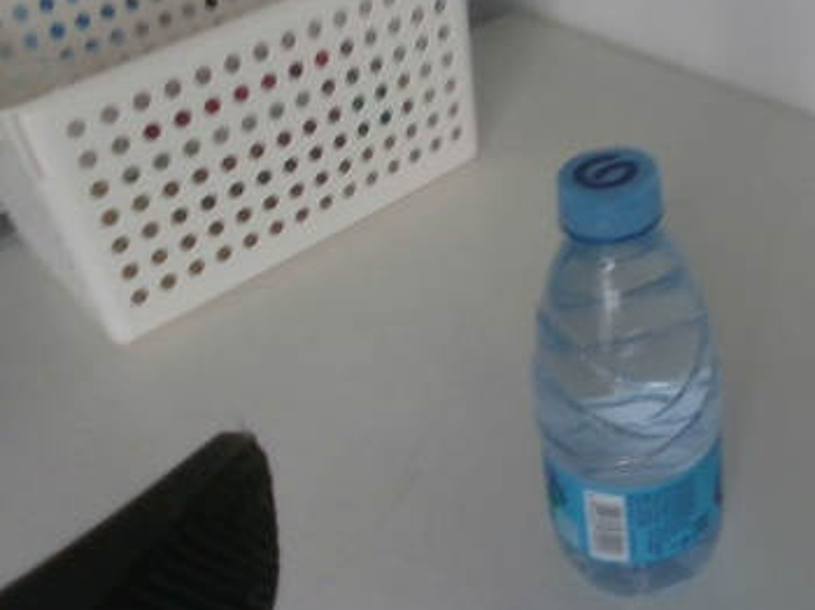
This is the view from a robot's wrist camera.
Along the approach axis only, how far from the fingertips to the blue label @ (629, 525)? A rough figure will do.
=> 21 centimetres
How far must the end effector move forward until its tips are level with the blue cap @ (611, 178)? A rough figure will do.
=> 22 centimetres
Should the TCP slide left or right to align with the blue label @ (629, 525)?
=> right
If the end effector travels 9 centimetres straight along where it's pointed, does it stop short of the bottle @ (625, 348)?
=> yes
